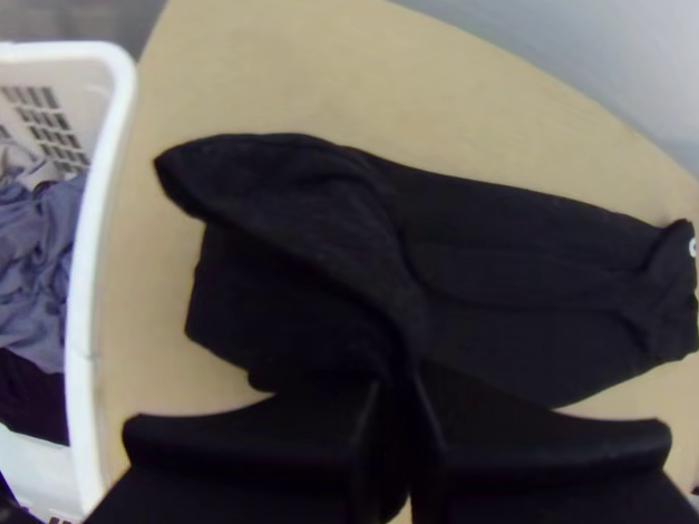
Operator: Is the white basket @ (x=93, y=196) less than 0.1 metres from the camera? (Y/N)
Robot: N
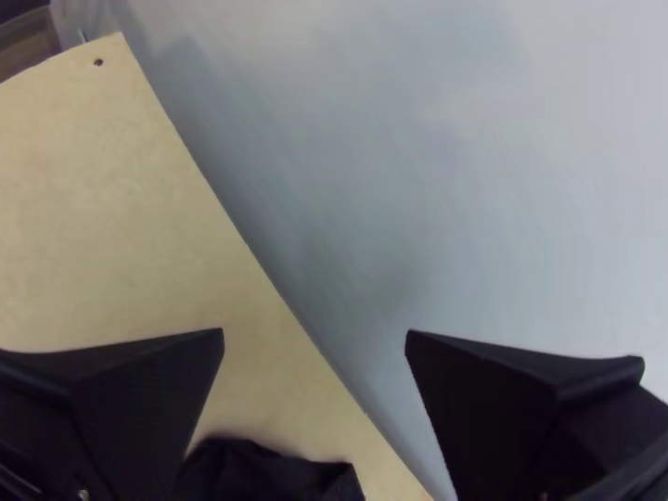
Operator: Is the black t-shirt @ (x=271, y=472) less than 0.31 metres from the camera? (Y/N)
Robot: Y
